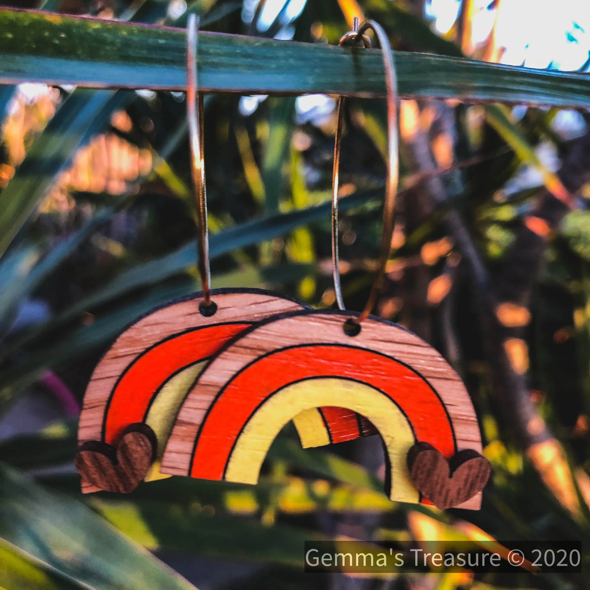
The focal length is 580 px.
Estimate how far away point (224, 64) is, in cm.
5.2
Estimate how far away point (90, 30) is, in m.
0.051
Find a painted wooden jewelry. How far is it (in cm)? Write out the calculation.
Position in the image: (174, 357)
Opposite edges: (132, 488), (196, 21)
Size in the image = sqrt((196 - 132)^2 + (488 - 21)^2) = 471 px
True size ≈ 5.1 cm
Distance = focal length * true size / size in the image = 580 * 5.1 / 471 = 6.3 cm
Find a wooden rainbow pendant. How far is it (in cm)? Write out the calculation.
Position in the image: (337, 381)
Opposite edges: (191, 390), (476, 421)
Size in the image = sqrt((476 - 191)^2 + (421 - 390)^2) = 287 px
True size ≈ 3.1 cm
Distance = focal length * true size / size in the image = 580 * 3.1 / 287 = 6.3 cm
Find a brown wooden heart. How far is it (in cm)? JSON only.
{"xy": [447, 474], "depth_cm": 6.3}
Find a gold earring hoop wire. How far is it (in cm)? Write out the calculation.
Position in the image: (390, 169)
Opposite edges: (360, 322), (376, 22)
Size in the image = sqrt((376 - 360)^2 + (322 - 22)^2) = 300 px
True size ≈ 2.9 cm
Distance = focal length * true size / size in the image = 580 * 2.9 / 300 = 5.6 cm
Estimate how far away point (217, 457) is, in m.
0.064
